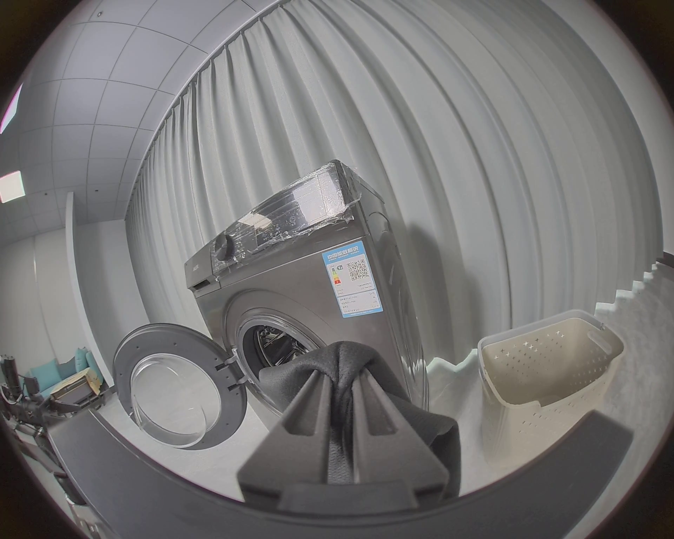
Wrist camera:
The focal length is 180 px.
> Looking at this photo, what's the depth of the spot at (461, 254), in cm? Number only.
72.0
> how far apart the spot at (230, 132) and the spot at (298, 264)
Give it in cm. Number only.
131.9
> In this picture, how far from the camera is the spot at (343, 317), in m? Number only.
0.298
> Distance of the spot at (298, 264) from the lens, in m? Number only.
0.308
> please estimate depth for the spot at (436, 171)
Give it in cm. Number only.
67.8
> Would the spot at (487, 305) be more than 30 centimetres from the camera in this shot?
Yes
